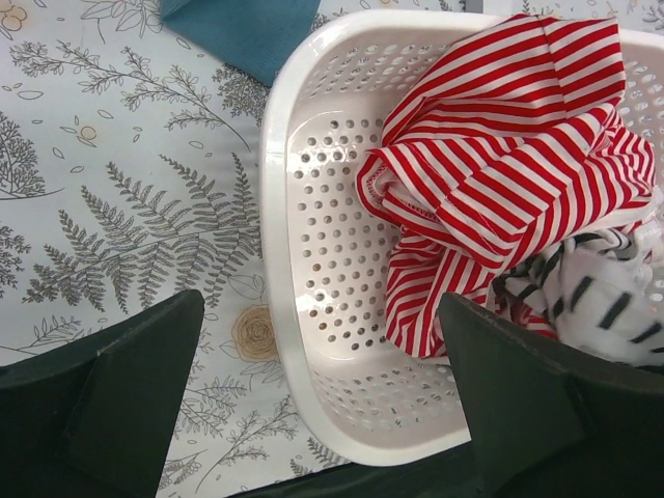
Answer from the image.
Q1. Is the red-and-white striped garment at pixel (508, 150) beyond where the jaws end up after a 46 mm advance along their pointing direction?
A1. yep

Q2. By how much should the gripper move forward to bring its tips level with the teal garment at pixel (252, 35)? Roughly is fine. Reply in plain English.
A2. Roughly 180 mm ahead of the tips.

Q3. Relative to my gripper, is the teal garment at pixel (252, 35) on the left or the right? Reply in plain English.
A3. Left, no doubt.

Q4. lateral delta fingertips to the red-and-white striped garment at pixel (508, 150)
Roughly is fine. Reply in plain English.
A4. Roughly 101 mm right.

